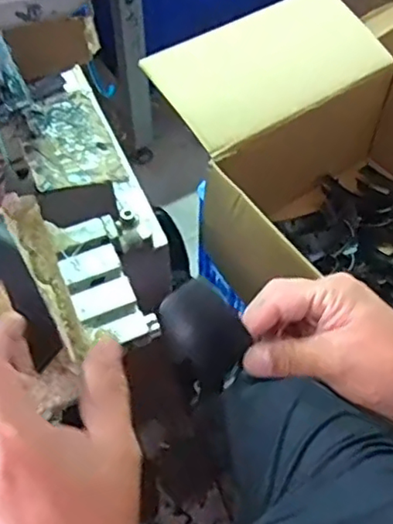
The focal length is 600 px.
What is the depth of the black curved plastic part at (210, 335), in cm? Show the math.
Edge pixels: (172, 291), (238, 366)
Actual size ~ 6.5 cm
Size in pixels = sqrt((238 - 172)**2 + (366 - 291)**2) = 100 px
Depth = focal length * actual size / size in pixels = 600 * 6.5 / 100 = 39.0 cm
